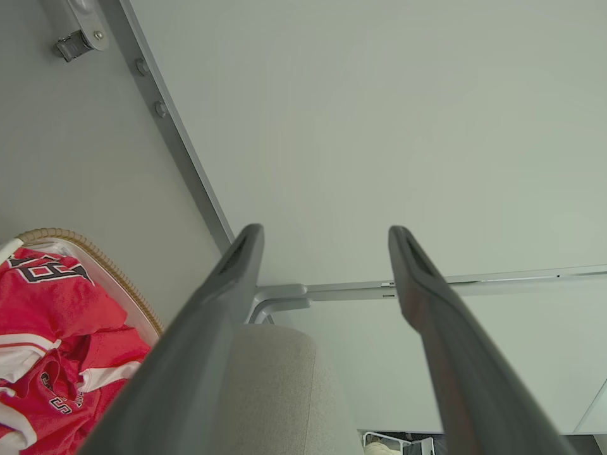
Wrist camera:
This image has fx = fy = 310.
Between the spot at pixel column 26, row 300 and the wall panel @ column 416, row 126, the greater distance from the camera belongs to the wall panel @ column 416, row 126.
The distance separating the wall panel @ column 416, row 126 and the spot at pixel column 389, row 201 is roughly 19.0 cm.
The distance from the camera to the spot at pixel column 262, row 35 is 61.3 cm.
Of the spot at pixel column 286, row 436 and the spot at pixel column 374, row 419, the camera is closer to the spot at pixel column 286, row 436.
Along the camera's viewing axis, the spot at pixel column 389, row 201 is 76.5 cm out.
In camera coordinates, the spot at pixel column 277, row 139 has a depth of 72.2 cm.
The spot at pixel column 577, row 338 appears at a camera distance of 82.2 cm.
